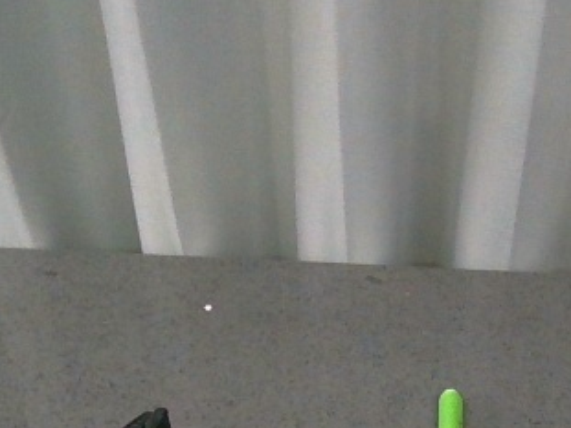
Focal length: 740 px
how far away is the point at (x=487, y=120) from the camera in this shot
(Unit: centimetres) 59
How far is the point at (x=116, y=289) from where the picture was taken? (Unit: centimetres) 65
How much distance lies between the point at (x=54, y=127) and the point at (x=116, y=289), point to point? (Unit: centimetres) 16
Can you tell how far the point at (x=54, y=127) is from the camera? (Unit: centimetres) 70
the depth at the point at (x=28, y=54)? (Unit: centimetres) 66
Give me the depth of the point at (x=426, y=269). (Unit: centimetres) 66
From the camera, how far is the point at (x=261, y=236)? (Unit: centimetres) 73
